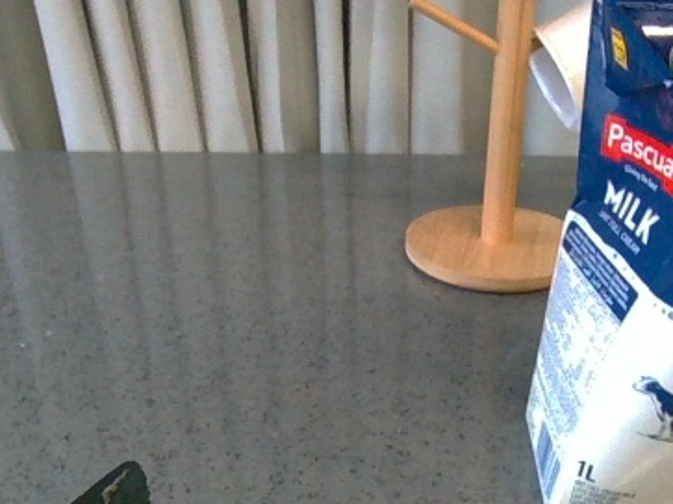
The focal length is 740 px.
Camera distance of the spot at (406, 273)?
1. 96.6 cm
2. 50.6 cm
2. 50.6 cm
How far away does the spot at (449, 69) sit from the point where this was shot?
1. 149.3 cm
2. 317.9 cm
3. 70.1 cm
3. 70.1 cm
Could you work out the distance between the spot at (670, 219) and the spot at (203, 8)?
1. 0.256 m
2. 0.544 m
2. 0.544 m
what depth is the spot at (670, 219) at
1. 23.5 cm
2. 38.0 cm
1. 23.5 cm
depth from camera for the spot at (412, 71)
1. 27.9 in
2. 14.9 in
1. 27.9 in
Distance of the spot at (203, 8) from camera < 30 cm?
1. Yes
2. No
2. No
